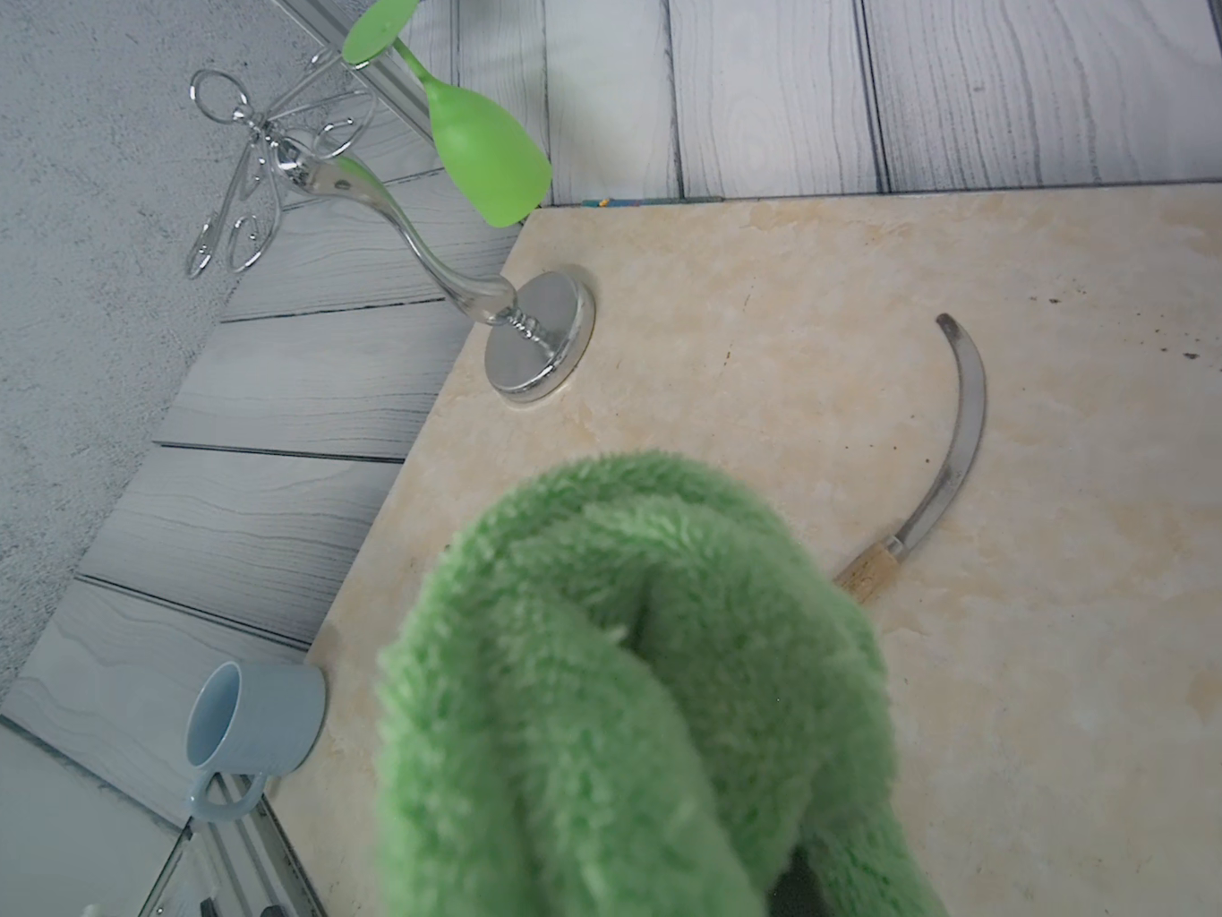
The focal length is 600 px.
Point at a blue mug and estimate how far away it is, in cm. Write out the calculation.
Pixel: (255, 723)
Endpoints: (256, 662), (256, 807)
Span in the image = 807 − 662 = 145 px
True span ≈ 14.1 cm
Depth = focal length × true span / span in the image = 600 × 14.1 / 145 = 58.3 cm
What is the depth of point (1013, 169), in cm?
43.8
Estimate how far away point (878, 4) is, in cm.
37.6
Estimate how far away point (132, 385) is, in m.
0.560
